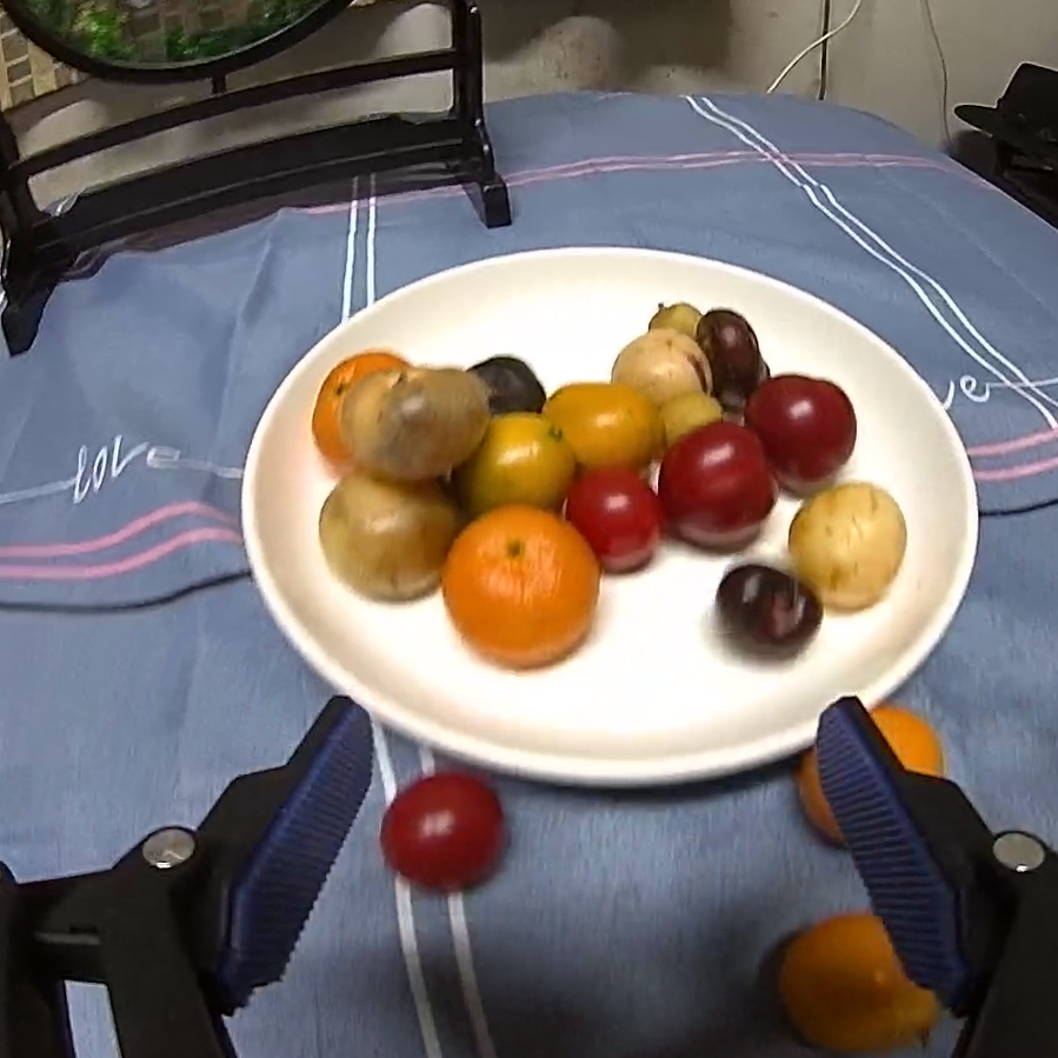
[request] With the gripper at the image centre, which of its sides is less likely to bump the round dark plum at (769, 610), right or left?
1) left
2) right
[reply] 1
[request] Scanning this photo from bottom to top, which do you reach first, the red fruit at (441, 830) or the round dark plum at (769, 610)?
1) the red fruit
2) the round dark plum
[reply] 1
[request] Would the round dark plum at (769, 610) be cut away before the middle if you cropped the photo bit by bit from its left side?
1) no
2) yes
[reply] 1
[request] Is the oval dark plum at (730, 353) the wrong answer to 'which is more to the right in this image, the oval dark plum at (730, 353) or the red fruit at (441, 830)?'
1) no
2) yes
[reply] 1
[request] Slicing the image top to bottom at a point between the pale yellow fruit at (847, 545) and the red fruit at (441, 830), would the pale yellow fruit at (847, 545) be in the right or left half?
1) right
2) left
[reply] 1
